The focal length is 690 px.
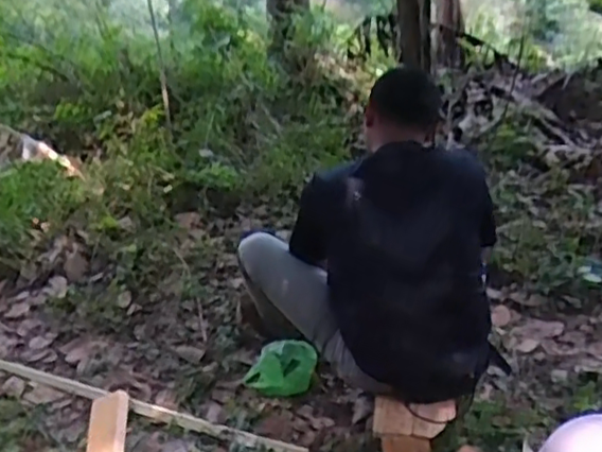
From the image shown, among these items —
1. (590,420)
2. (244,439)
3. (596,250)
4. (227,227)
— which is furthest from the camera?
(227,227)

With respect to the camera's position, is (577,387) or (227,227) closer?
(577,387)

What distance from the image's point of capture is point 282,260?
68.83 inches

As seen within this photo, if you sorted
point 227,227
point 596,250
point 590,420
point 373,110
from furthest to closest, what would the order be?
point 227,227, point 596,250, point 373,110, point 590,420

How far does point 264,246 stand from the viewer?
1755 millimetres

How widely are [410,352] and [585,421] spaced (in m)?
0.974

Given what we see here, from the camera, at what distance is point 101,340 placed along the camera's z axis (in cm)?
231.6

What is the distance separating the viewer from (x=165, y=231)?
2.712 metres

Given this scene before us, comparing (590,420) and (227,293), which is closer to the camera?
(590,420)

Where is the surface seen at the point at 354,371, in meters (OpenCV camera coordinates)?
(0.133, 0.362, 1.691)

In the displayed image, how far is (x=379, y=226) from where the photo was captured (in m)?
1.532

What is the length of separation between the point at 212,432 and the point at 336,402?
1.160 feet

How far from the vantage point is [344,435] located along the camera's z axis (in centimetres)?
175.9

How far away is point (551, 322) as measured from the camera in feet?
6.837

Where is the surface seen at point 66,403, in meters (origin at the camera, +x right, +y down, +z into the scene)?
(-0.686, 0.520, 2.021)

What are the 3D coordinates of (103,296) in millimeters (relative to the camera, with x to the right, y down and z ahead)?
(-715, 256, 2505)

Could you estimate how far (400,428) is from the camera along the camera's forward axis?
155.4cm

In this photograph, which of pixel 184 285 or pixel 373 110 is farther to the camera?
pixel 184 285

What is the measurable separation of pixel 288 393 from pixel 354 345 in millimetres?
386

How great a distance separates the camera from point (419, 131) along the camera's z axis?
1660mm

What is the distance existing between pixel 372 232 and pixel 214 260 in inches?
48.66

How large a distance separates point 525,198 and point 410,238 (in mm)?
1349

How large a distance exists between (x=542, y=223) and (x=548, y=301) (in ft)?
1.604
